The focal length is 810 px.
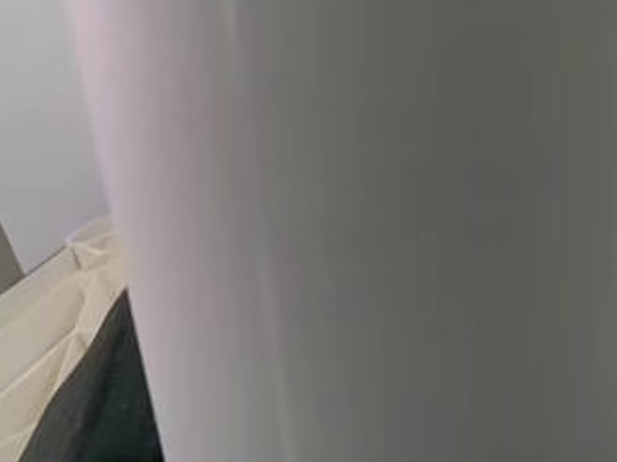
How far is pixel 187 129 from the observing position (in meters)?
0.053

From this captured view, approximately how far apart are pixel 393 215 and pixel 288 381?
0.048 ft

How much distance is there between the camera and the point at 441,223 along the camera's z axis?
5.2cm

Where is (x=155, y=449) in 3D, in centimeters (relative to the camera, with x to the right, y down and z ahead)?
(-1.2, 1.7, 6.5)

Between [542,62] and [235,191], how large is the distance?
0.070ft

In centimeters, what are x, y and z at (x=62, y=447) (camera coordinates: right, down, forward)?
(-1.9, 1.7, 6.5)

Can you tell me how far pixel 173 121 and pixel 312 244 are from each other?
1.2 centimetres

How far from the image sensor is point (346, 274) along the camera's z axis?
0.176 ft

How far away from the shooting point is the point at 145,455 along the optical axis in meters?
0.065

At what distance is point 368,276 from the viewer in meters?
0.054

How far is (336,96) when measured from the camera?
4.8cm

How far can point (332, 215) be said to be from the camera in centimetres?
5.2

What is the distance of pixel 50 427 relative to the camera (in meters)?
0.068

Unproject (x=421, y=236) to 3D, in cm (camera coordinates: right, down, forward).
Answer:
(0.7, 0.0, 5.2)

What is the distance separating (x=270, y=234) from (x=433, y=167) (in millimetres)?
12

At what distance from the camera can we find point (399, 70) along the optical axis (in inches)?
1.87
